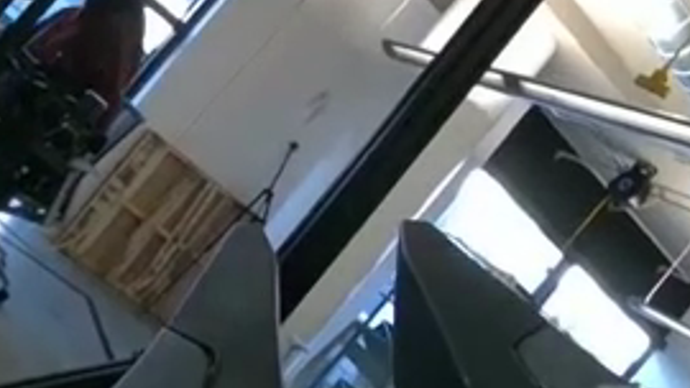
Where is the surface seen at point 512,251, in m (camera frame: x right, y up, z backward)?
(0.991, -0.338, -5.206)

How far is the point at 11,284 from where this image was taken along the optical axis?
12.708 ft

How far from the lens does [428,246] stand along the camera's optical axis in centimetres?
9.9

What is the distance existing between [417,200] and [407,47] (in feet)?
2.93

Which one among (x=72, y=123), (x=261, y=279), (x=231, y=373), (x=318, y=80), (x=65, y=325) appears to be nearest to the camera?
(x=231, y=373)

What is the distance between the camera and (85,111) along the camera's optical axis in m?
2.07

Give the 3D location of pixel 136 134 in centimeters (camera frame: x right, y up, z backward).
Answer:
(-120.4, 34.5, -465.9)

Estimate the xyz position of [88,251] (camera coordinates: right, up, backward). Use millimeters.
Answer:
(-1489, -333, -4686)

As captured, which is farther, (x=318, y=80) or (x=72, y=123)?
(x=318, y=80)

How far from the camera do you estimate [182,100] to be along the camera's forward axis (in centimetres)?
458.5

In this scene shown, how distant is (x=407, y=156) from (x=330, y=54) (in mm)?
4207

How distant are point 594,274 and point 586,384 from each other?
5.51 meters

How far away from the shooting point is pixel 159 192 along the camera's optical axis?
4.78m

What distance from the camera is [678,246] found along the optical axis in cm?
537.8

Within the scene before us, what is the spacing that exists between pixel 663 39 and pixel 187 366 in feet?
11.65

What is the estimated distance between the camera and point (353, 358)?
4.65m

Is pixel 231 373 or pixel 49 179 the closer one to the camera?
pixel 231 373

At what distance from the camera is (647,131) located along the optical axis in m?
3.19

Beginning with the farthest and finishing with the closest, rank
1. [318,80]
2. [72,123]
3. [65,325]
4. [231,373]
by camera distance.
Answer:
1. [318,80]
2. [65,325]
3. [72,123]
4. [231,373]

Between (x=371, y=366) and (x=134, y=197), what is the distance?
5.368 feet

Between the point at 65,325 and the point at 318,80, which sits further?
the point at 318,80

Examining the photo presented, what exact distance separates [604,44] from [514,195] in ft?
4.62

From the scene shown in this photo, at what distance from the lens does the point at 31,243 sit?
4.53 m
